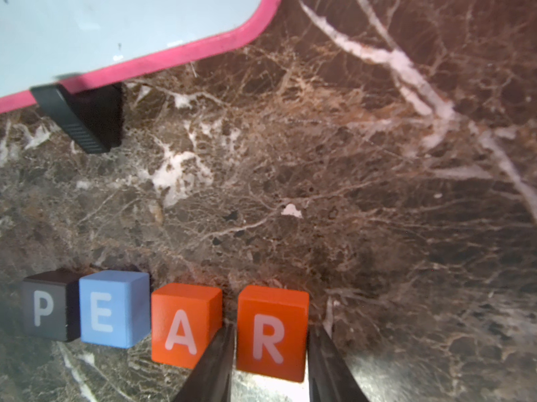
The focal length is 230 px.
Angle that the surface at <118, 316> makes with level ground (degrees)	0°
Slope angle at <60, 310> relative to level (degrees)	2°
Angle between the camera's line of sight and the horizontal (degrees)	78°
